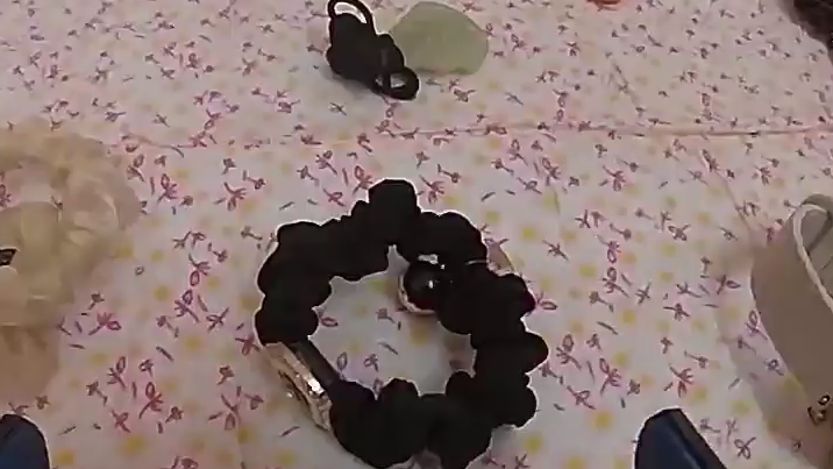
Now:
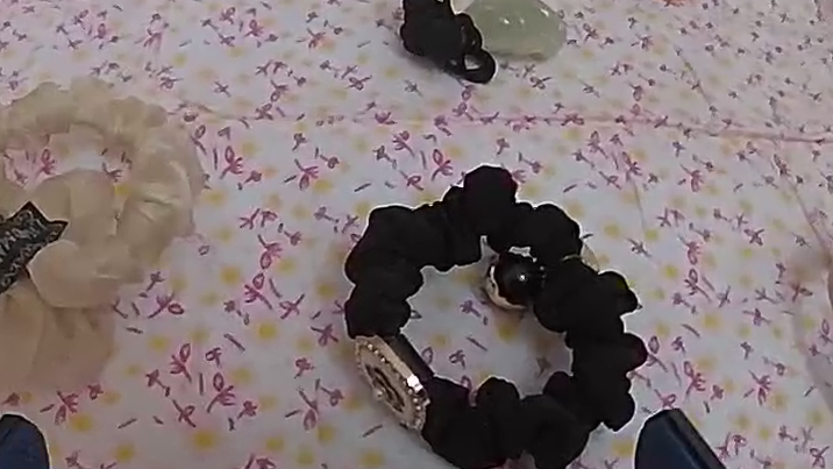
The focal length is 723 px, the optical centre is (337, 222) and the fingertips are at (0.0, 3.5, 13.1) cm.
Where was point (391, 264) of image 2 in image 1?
[296, 277]
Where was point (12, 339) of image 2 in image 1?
out of view
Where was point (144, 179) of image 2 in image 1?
[75, 209]
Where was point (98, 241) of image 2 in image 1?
[36, 267]
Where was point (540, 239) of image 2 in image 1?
[445, 246]
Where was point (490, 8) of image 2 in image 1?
[412, 28]
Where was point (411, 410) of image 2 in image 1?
[317, 411]
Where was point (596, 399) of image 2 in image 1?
[484, 397]
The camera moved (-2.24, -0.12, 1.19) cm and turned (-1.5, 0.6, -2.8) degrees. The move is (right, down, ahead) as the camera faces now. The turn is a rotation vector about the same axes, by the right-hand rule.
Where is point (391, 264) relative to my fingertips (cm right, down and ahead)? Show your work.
Same point in image 1: (296, 277)
Lens distortion: small
Without the rotation = (296, 277) rotated by (1.5, -0.6, 2.8) degrees = (286, 256)
Shift in x = 286 − 391 = -105 px
Pixels from centre = 286 − 337 = -51 px
Depth = (focal length × move right − pixels from centre × move ahead) / shift = (723 × (-2.24) − (-51) × 1.19) / (-105) = (-1619.52 − (-60.69)) / (-105) = -1558.83 / (-105) = 14.8 cm
Right of the camera = (x − centre x) × depth / focal length = (391 − 337) × 14.8 / 723 = 1.1 cm
Down from the camera = (y − centre y) × depth / focal length = (264 − 222) × 14.8 / 723 = 0.9 cm
Offset = (right, down, depth) − fingertips = (1.1, 0.9, 14.8) − (0.0, 3.5, 13.1) = (1.1, -2.6, 1.7) cm
Between the fingers? no
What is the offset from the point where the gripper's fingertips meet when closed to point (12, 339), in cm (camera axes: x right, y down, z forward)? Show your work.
Same point in image 1: out of view, so can't triangulate
Estimated depth ≈ 14.8 cm
Right of the camera ≈ -7.3 cm
Down from the camera ≈ 2.6 cm
Offset = (right, down, depth) − fingertips = (-7.3, 2.6, 14.8) − (0.0, 3.5, 13.1) = (-7.3, -0.9, 1.7) cm
Between the fingers? no
